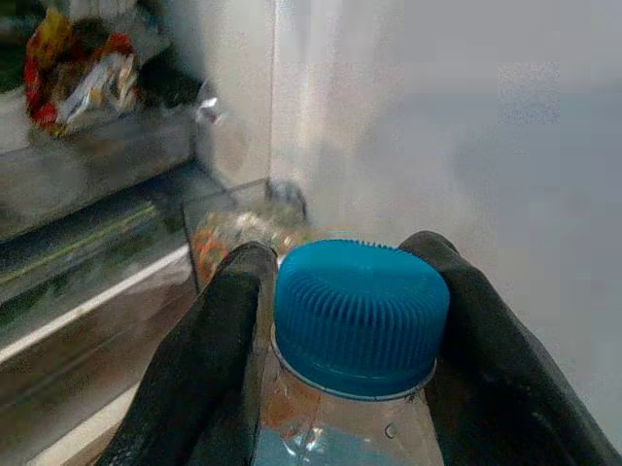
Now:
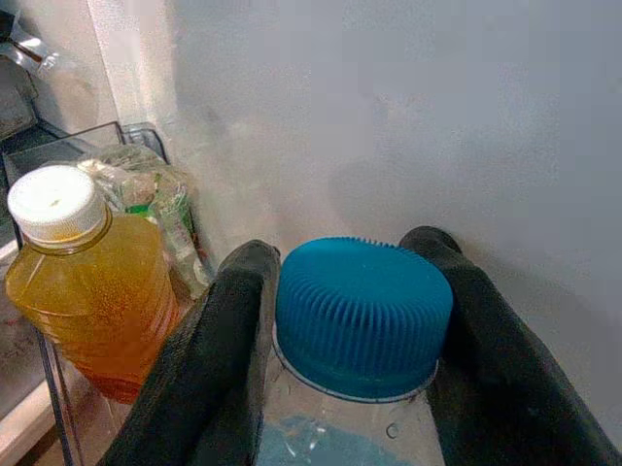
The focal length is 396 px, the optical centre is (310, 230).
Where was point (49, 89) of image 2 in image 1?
[212, 136]
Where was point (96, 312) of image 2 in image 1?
hidden
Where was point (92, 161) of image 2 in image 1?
[248, 214]
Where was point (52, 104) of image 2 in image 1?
[212, 147]
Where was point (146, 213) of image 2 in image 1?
hidden
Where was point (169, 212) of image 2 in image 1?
hidden
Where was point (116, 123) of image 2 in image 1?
[266, 179]
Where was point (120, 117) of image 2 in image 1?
[270, 174]
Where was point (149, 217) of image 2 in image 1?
hidden
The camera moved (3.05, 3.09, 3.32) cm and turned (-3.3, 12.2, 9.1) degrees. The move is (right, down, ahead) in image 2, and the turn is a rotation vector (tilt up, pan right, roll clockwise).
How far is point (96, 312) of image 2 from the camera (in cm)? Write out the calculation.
Same point in image 1: hidden, so can't triangulate
Depth by eye: about 16.8 cm
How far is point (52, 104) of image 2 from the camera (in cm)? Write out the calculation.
Same point in image 1: (212, 147)
Lens distortion: small
With the camera's turn undone = (212, 147) rotated by (3.3, -12.2, -9.1) degrees = (99, 140)
Disparity in x = 99 - 52 = 47 px
Pixels from centre = 99 - 310 = -211 px
Depth = (focal length * move right - pixels from centre * move ahead) / disparity = (396 * 3.05 - (-211) * 3.32) / 47 = (1207.8 - (-700.52)) / 47 = 1908.32 / 47 = 40.6 cm
